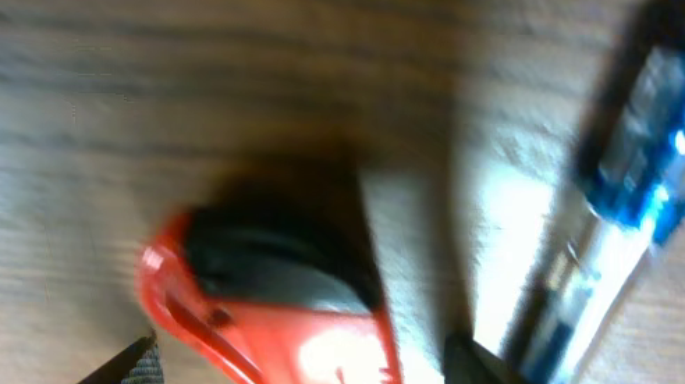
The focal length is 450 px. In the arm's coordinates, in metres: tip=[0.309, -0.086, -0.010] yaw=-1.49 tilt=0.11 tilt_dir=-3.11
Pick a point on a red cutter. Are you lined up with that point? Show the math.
Red cutter: pixel (326, 342)
Spot straight below the gripper: (306, 360)
Gap right in the image ≈ 0.003 m
Gap up in the image ≈ 0.016 m
Image right, in the arm's axes = (cos(yaw), sin(yaw)) = (cos(-1.49), sin(-1.49)) = (0.081, -0.997)
Image up, in the arm's axes = (-sin(yaw), cos(yaw)) = (0.997, 0.081)
Move = gap right × image right + gap up × image up = 0.003 × (0.081, -0.997) + 0.016 × (0.997, 0.081) = (0.016, -0.002) m
Goal = tip + move = (0.309, -0.086) + (0.016, -0.002) = (0.325, -0.088) m
Distance to move = √(0.016² + (-0.002)²) = 0.016 m
Lined up (within 0.02 m)? 0.016 < 0.02, so yes
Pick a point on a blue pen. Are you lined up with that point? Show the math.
Blue pen: pixel (625, 184)
Spot straight below the gripper: (306, 360)
Gap right in the image ≈ 0.047 m
Gap up in the image ≈ 0.046 m
Image right, in the arm's axes = (cos(yaw), sin(yaw)) = (cos(-1.49), sin(-1.49)) = (0.081, -0.997)
Image up, in the arm's axes = (-sin(yaw), cos(yaw)) = (0.997, 0.081)
Move = gap right × image right + gap up × image up = 0.047 × (0.081, -0.997) + 0.046 × (0.997, 0.081) = (0.050, -0.043) m
Goal = tip + move = (0.309, -0.086) + (0.050, -0.043) = (0.359, -0.129) m
Distance to move = √(0.050² + (-0.043)²) = 0.066 m
Lined up (within 0.02 m)? 0.066 ≥ 0.02, so no
